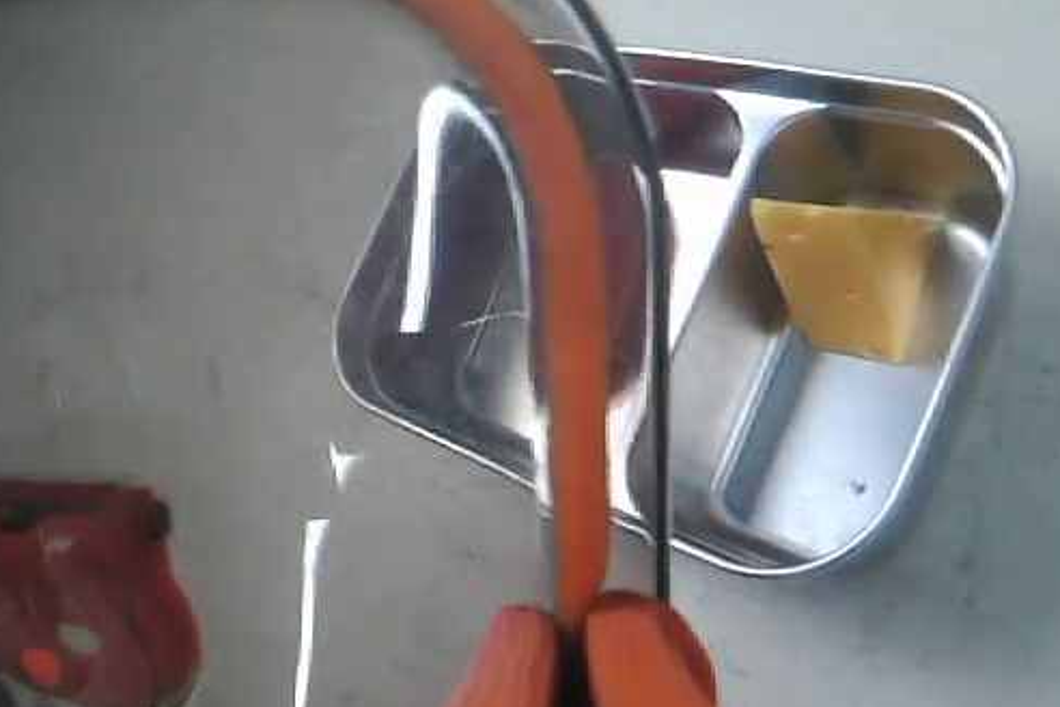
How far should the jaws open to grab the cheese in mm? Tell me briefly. Edge to edge, the cheese spans 49 mm.
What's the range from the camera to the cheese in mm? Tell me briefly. From the viewpoint of this photo, the cheese is 324 mm away.
